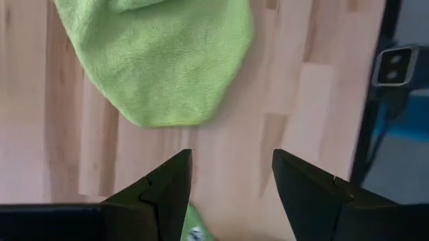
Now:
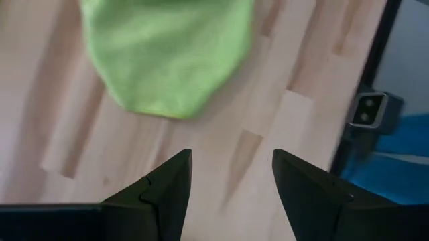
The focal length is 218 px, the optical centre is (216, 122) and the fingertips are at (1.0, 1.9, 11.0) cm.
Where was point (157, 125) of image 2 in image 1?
[179, 134]
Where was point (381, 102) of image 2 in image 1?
[410, 56]
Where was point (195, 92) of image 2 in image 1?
[207, 93]
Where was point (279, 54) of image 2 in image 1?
[289, 26]
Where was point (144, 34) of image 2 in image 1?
[139, 45]
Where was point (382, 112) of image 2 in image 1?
[412, 67]
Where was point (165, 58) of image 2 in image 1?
[167, 65]
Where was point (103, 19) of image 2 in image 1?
[93, 41]
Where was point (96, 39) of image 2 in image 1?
[92, 64]
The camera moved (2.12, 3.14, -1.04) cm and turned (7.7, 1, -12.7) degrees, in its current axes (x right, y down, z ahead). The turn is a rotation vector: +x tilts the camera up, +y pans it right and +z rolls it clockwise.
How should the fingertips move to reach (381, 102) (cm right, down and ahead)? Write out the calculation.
Match in image 1: (410, 56)
Lens distortion: small
Corrected for the turn = (410, 56) rotated by (-7.7, -1, 12.7) degrees = (406, 129)
Disparity in y = 129 - 102 = 27 px
Pixels from centre = 129 - 122 = 7 px
Depth = (focal length * move down - pixels from centre * move ahead) / disparity = (218 * 3.14 - 7 * (-1.04)) / 27 = (684.52 - (-7.28)) / 27 = 691.8 / 27 = 25.6 cm
Right of the camera ≈ 19.7 cm
Down from the camera ≈ -2.4 cm
Offset = (right, down, depth) - fingertips = (19.7, -2.4, 25.6) - (1.0, 1.9, 11.0) = (18.7, -4.3, 14.6) cm
Is that point where the fingertips would close? no
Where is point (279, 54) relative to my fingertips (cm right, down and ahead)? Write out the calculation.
Match in image 1: (289, 26)
Lens distortion: small
Corrected for the turn = (289, 26) rotated by (-7.7, -1, 12.7) degrees = (297, 76)
Disparity in y = 76 - 54 = 22 px
Pixels from centre = 76 - 122 = -46 px
Depth = (focal length * move down - pixels from centre * move ahead) / disparity = (218 * 3.14 - (-46) * (-1.04)) / 22 = (684.52 - 47.84) / 22 = 636.68 / 22 = 28.9 cm
Right of the camera = (x - centre x) * depth / focal length = (279 - 216) * 28.9 / 218 = 8.4 cm
Down from the camera = (y - centre y) * depth / focal length = (54 - 122) * 28.9 / 218 = -9.0 cm
Offset = (right, down, depth) - fingertips = (8.4, -9.0, 28.9) - (1.0, 1.9, 11.0) = (7.4, -10.9, 17.9) cm
Is that point where the fingertips would close? no
